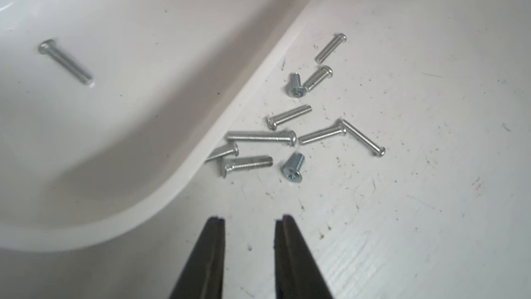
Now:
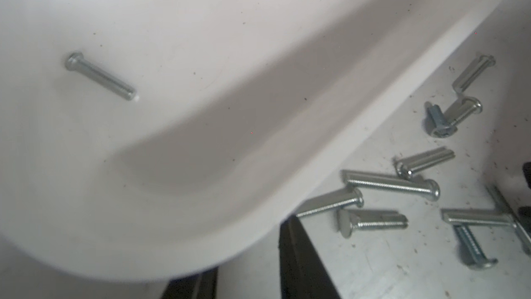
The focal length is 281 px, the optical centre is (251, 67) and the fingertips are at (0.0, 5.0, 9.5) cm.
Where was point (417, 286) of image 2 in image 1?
[281, 205]
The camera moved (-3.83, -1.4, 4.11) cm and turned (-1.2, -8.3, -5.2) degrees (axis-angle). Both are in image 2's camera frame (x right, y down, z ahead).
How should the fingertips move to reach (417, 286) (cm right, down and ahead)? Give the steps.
In image 1: (281, 205)
Lens distortion: small
Without the rotation = (281, 205) rotated by (1.2, 8.3, 5.2) degrees = (310, 205)
Parallax in x = 310 − 417 = -107 px
Pixels from centre = 310 − 251 = 59 px
Depth = (focal length × move right − pixels from centre × move ahead) ÷ parallax = (281 × (-3.83) − 59 × 4.11) ÷ (-107) = (-1076.23 − 242.49) ÷ (-107) = -1318.72 ÷ (-107) = 12.3 cm
Right of the camera ≈ 7.3 cm
Down from the camera ≈ 9.0 cm
From the fingertips = (right, down, depth) − fingertips = (7.3, 9.0, 12.3) − (0.0, 5.0, 9.5) = (7.3, 4.0, 2.8) cm
If I closed now, would that point be between the fingertips? no
